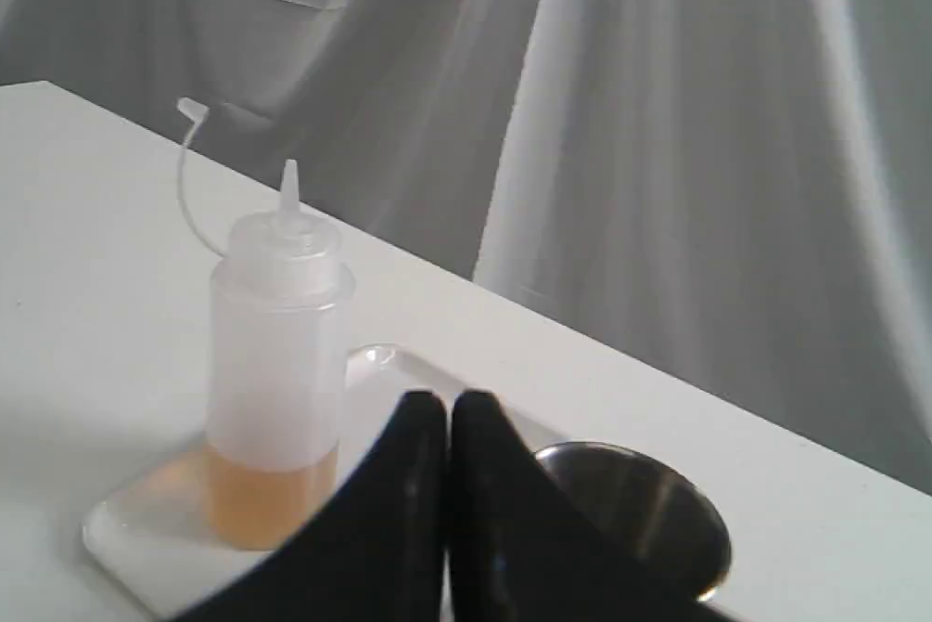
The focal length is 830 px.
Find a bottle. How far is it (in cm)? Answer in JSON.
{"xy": [280, 285], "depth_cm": 38.0}
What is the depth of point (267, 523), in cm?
41.0
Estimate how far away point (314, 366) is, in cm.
39.6
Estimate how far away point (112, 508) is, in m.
0.42
